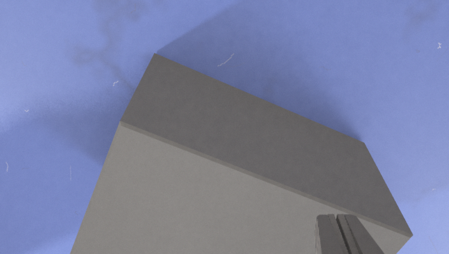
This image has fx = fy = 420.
For alignment with the box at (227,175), what lateral step should the arm take? Use a full sentence. -> The lateral move that lines the hand up with the box is 2.7 centimeters left.
if the hand moves 10 centimeters straight ahead, does it still fall short of the surface at (62,46)
Answer yes or no. -> no
the surface at (249,121) less than 10 centimeters from the end effector fingertips
Answer yes or no. -> yes
Camera view: the surface at (62,46) left or right of the gripper? Use a full sentence. -> To line up with the surface at (62,46), the gripper must shift left.
Give the depth of the box relative to the camera. Use a full sentence. -> The distance from the camera to the box comes out to 11.7 centimeters.
